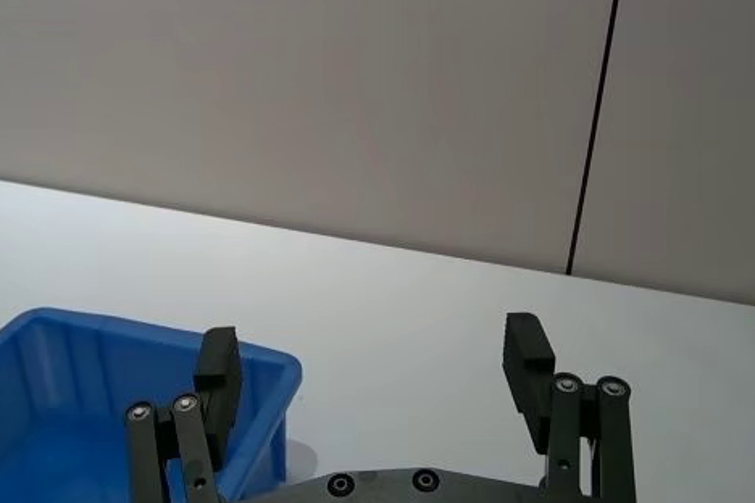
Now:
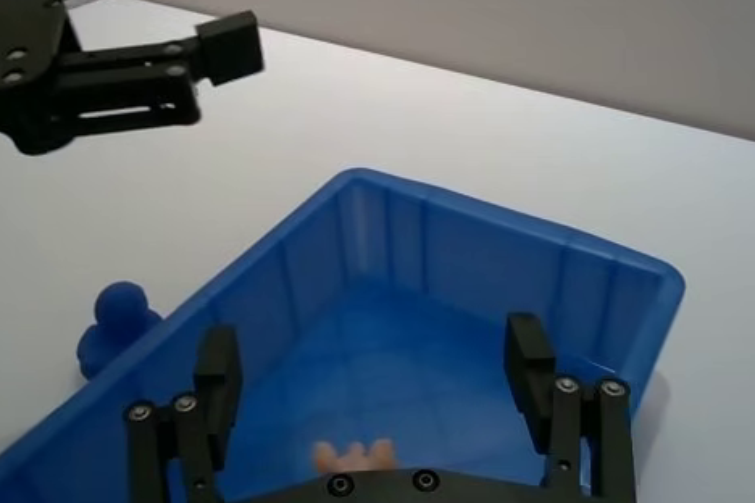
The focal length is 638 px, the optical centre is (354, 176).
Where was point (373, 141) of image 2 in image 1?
[75, 279]
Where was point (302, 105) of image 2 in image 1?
[3, 251]
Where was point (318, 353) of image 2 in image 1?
[0, 495]
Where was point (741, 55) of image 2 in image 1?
[377, 180]
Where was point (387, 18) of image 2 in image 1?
[94, 161]
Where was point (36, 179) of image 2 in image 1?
out of view
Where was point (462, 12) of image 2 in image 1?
[160, 154]
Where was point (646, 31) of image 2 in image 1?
[308, 165]
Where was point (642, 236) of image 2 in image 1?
[308, 335]
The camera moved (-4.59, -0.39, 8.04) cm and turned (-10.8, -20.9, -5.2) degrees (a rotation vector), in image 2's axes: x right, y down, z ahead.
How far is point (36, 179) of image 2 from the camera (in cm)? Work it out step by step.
In image 1: out of view, so can't triangulate
Depth ≈ 50.9 cm
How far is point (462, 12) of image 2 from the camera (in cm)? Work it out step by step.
In image 1: (160, 154)
Lens distortion: small
With the camera's turn undone = (160, 154) rotated by (10.8, 20.9, 5.2) degrees = (405, 27)
Disparity in x = 405 - 462 = -57 px
Pixels from centre = 405 - 354 = 51 px
Depth = (focal length × move right - pixels from centre × move ahead) / disparity = (638 × (-4.59) - 51 × 8.04) / (-57) = (-2928.42 - 410.04) / (-57) = -3338.46 / (-57) = 58.6 cm
